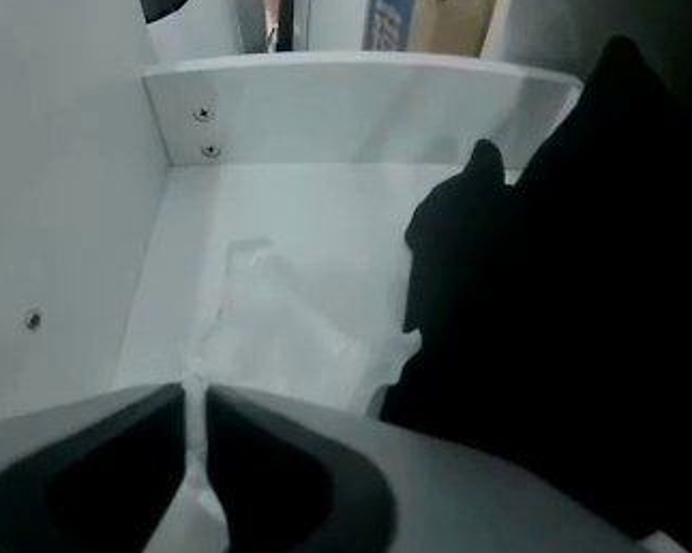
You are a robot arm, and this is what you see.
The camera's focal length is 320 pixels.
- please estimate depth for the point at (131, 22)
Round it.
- ~12 cm.
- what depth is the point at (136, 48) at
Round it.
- ~13 cm.
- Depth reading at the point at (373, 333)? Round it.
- ~19 cm.
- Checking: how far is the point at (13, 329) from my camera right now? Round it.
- ~7 cm.
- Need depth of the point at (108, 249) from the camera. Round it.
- ~13 cm.
